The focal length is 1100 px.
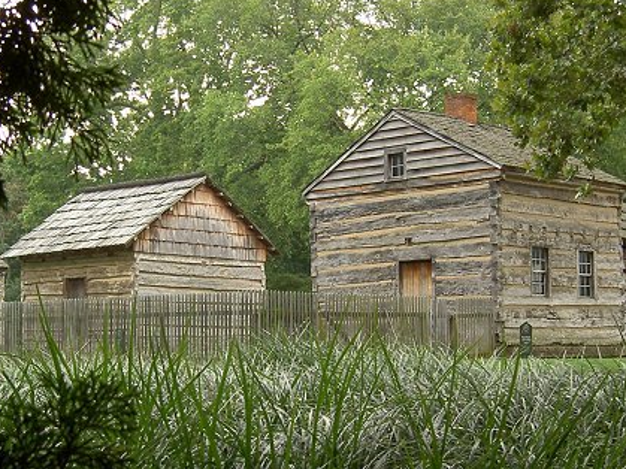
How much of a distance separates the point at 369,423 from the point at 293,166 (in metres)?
38.4

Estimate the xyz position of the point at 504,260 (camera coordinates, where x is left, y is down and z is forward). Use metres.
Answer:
(-4.31, 0.59, 24.99)

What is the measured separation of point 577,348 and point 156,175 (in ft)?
84.2

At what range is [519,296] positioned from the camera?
25418 millimetres

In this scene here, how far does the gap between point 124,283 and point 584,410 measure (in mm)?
24279

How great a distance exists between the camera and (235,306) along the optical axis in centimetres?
2058

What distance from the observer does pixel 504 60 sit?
15.8 m

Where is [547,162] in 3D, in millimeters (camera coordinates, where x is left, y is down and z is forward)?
(-3378, -1045, 16000)

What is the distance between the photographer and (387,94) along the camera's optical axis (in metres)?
45.3

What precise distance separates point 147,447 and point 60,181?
1749 inches

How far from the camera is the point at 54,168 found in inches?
1879

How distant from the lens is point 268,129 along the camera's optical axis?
158 ft

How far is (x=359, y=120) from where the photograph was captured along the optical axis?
151 ft

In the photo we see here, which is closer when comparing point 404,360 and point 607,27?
point 404,360

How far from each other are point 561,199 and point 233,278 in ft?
31.9

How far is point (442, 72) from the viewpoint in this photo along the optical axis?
42.7 meters

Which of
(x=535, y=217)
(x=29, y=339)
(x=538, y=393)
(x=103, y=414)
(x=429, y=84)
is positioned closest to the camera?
(x=103, y=414)

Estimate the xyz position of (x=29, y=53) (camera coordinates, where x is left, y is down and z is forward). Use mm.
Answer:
(836, -535, 3198)

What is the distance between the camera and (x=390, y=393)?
6.14m

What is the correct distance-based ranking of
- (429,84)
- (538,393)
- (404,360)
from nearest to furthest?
1. (538,393)
2. (404,360)
3. (429,84)

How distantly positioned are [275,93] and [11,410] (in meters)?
46.9

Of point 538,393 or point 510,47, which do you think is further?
point 510,47
